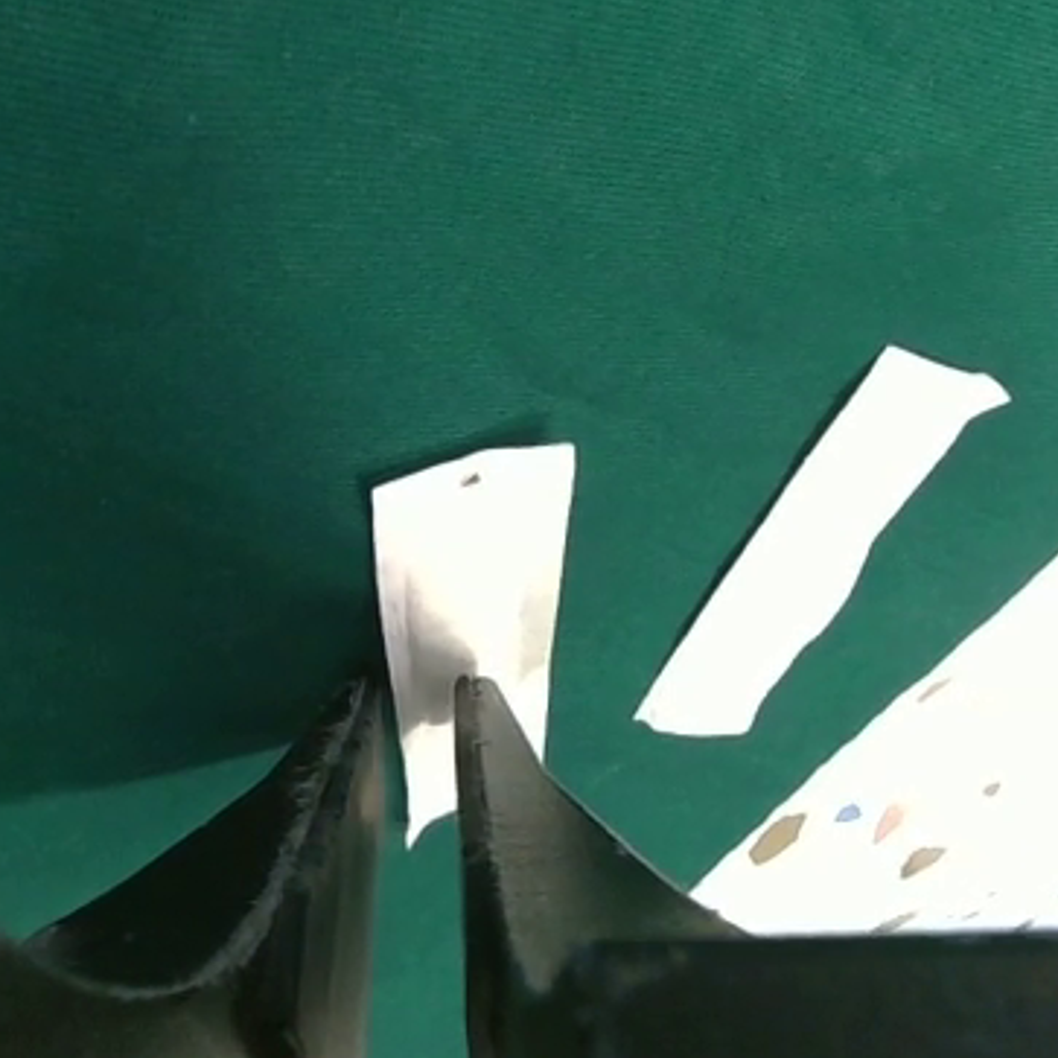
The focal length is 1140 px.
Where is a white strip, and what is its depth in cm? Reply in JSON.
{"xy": [910, 409], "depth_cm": 15.3}
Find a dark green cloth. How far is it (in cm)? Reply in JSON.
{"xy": [53, 190], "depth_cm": 8.7}
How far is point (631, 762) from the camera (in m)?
0.187
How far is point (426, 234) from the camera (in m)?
0.105
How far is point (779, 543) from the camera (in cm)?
16.0
